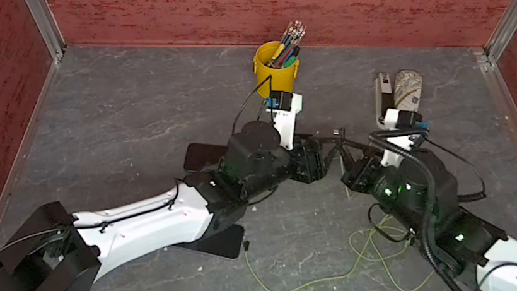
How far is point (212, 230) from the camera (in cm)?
62.4
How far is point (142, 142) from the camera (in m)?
1.047
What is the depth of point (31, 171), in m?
1.020
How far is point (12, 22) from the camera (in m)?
1.062
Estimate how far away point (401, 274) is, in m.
0.871
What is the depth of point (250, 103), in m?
1.131
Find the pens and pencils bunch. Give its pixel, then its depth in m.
(286, 53), 1.051 m
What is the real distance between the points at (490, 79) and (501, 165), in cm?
28.4
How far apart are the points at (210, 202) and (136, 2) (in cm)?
70.9
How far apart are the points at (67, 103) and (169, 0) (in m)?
0.358
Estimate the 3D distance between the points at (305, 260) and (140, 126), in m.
0.484
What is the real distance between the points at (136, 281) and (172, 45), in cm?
62.7
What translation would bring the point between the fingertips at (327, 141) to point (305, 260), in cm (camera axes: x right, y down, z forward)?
-3.0, 23.7, 7.9
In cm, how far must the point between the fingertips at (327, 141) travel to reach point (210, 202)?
27.4
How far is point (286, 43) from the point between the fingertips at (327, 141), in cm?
31.8
